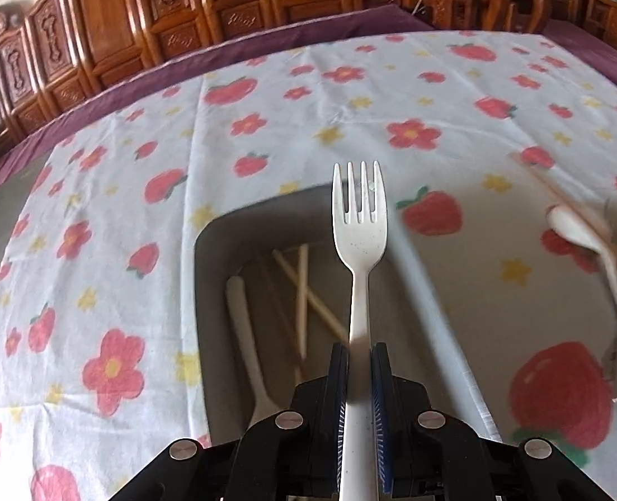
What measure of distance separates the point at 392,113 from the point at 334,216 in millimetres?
240

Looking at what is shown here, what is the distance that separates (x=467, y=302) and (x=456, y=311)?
1.0cm

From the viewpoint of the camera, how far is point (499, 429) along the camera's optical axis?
15.4 centimetres

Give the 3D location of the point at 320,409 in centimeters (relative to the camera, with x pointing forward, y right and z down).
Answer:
(8.5, 0.2, 4.2)

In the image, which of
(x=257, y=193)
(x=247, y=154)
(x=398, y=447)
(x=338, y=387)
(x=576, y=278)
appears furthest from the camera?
(x=247, y=154)

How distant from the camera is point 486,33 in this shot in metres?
0.497

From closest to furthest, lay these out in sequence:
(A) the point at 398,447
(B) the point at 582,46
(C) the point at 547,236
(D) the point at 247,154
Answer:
(A) the point at 398,447, (C) the point at 547,236, (D) the point at 247,154, (B) the point at 582,46

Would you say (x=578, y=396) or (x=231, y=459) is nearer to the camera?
(x=231, y=459)

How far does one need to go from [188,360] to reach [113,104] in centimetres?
94.5

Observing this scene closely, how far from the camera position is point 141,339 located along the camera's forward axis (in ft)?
0.765

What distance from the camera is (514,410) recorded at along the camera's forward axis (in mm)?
158

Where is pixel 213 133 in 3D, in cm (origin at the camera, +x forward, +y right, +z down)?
(37.9, -11.5, -13.7)

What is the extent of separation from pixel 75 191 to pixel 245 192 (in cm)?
27.5

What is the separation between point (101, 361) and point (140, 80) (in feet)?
3.273

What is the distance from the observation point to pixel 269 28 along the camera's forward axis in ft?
3.213

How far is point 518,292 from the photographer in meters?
0.201

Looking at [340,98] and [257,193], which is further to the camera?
[340,98]

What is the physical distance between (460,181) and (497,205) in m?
0.039

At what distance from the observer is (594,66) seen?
0.588m

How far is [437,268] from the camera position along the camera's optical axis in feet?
0.736

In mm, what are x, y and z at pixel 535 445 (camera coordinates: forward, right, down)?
(56, 50, 44)

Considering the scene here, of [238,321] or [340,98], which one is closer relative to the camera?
[238,321]

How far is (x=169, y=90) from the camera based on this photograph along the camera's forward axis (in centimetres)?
50.5
